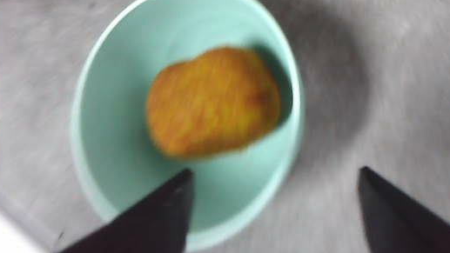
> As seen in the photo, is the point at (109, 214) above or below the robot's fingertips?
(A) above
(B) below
B
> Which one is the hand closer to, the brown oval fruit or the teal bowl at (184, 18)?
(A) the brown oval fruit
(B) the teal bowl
A
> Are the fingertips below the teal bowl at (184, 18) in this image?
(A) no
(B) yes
B
